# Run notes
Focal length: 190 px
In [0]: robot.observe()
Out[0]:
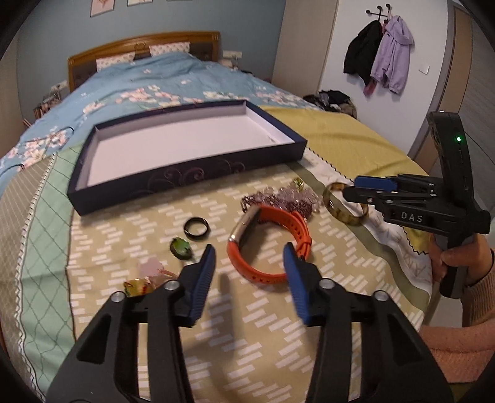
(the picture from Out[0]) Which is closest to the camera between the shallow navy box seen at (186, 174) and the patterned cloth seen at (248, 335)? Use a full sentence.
Of the shallow navy box seen at (186, 174) and the patterned cloth seen at (248, 335), the camera is closer to the patterned cloth.

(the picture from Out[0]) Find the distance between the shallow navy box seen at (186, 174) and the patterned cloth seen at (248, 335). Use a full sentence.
The shallow navy box seen at (186, 174) and the patterned cloth seen at (248, 335) are 155 mm apart.

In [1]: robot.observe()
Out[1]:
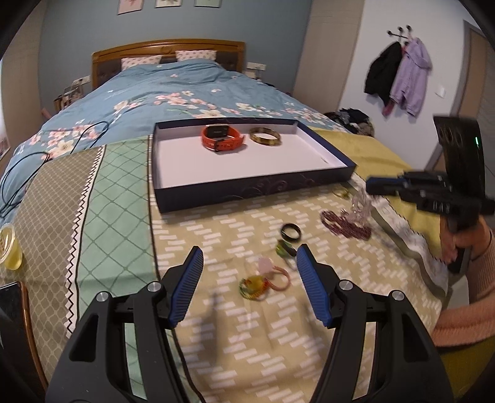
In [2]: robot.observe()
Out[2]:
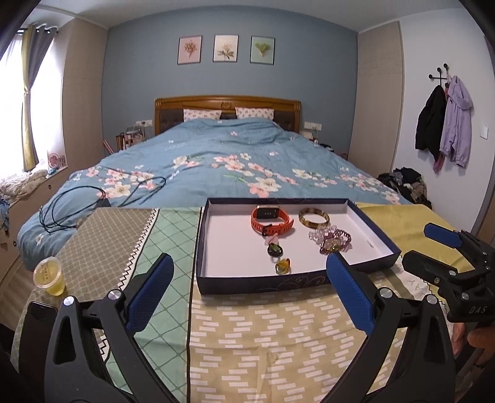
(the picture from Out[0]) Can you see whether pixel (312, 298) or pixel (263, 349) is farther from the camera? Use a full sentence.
Between pixel (312, 298) and pixel (263, 349), the greater distance from the camera belongs to pixel (263, 349).

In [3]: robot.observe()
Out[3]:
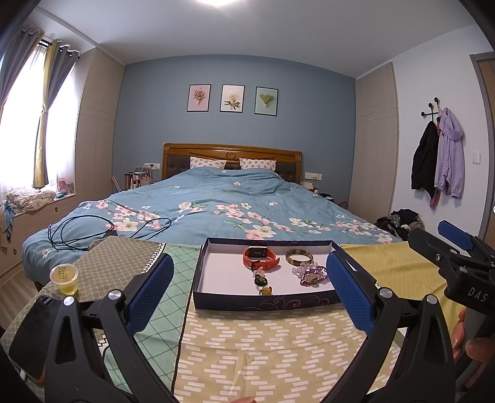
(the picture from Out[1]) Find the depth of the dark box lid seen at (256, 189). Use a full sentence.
The distance from the camera to the dark box lid seen at (256, 189) comes out to 216 mm.

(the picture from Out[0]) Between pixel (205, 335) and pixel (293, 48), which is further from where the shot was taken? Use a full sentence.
From the camera's viewpoint, the farther of pixel (293, 48) and pixel (205, 335) is pixel (293, 48).

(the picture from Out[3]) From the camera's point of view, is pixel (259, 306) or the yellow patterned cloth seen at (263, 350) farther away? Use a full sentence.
Of the yellow patterned cloth seen at (263, 350) and pixel (259, 306), the camera is farther from pixel (259, 306).

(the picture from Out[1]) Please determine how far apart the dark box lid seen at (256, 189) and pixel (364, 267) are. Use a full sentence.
The segment joining the dark box lid seen at (256, 189) and pixel (364, 267) has a length of 150 mm.

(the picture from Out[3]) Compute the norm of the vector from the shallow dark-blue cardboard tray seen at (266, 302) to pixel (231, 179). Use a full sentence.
Taking depth into account, the shallow dark-blue cardboard tray seen at (266, 302) and pixel (231, 179) are 1784 mm apart.

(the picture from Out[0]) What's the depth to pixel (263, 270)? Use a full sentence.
Pixel (263, 270) is at a depth of 139 mm.

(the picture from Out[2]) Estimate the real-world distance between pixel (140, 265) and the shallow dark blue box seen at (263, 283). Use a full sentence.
From pixel (140, 265) to the shallow dark blue box seen at (263, 283) it is 166 mm.

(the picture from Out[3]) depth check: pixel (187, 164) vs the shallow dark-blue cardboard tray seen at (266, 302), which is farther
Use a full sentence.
Of pixel (187, 164) and the shallow dark-blue cardboard tray seen at (266, 302), the one farther from the camera is pixel (187, 164).

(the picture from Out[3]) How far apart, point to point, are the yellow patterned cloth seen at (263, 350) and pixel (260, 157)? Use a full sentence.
Between the yellow patterned cloth seen at (263, 350) and pixel (260, 157), the distance is 2280 mm.

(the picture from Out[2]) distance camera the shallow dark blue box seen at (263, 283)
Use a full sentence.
From where the picture was taken, the shallow dark blue box seen at (263, 283) is about 194 mm away.

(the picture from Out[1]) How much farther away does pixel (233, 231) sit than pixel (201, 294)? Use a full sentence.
Pixel (233, 231) sits deeper in the scene than pixel (201, 294), by 53 mm.

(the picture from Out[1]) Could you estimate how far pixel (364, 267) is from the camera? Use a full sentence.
Seen from the camera, pixel (364, 267) lies at a depth of 169 mm.

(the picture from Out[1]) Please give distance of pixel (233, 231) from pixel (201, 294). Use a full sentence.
The straight-line distance between pixel (233, 231) and pixel (201, 294) is 71 mm.

